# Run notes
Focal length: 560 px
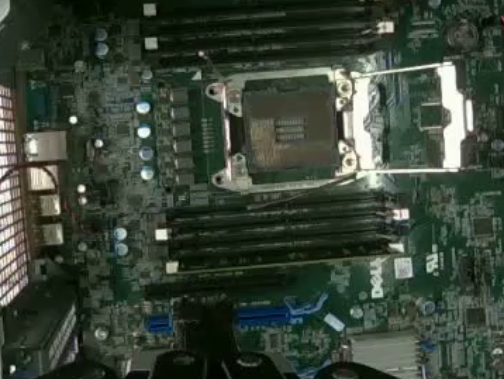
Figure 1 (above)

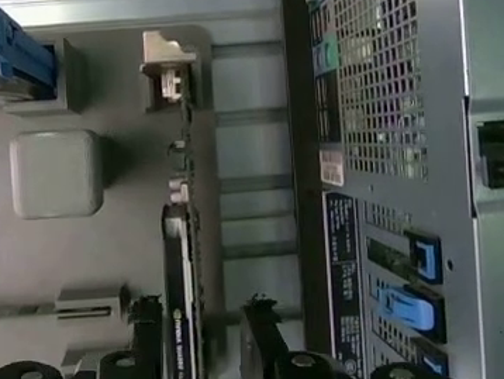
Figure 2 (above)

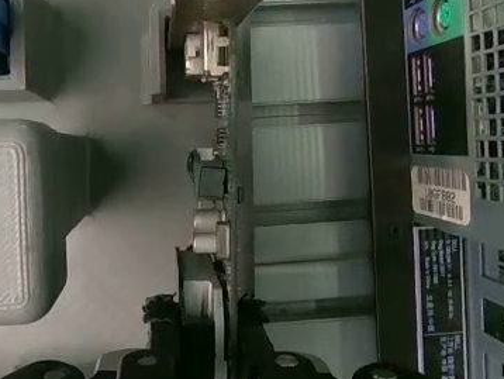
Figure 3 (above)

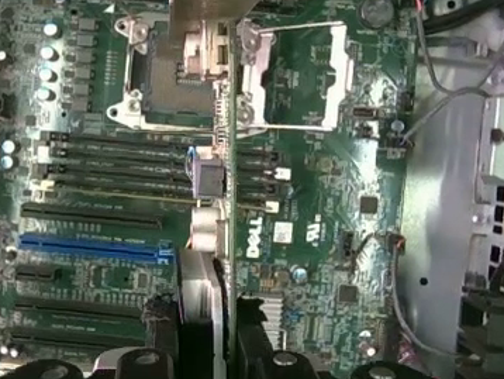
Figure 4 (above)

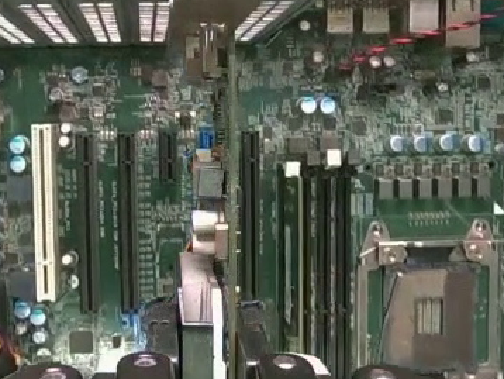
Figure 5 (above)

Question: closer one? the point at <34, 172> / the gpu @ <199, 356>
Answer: The gpu @ <199, 356>.

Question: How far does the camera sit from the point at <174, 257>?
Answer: About 28.2 centimeters.

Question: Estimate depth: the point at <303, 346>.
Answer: About 29.5 centimeters.

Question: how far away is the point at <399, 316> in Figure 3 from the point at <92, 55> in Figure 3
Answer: About 15.3 centimeters.

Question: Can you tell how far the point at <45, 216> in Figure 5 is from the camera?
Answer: About 25.6 centimeters.

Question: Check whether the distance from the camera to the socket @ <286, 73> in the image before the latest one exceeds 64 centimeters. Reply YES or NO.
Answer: NO.

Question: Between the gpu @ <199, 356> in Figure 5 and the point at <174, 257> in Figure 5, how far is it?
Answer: About 15.3 centimeters.

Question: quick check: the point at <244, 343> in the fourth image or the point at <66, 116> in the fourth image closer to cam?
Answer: The point at <244, 343> in the fourth image.

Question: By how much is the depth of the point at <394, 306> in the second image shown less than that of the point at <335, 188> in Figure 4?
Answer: 15.0 centimeters.

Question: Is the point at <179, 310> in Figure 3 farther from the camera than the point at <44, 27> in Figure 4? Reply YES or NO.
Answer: NO.

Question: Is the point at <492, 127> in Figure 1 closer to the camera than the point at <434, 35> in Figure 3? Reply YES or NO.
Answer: NO.

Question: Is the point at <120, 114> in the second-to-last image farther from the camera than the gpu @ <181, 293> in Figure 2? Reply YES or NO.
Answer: YES.

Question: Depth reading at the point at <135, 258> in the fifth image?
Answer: About 27.2 centimeters.

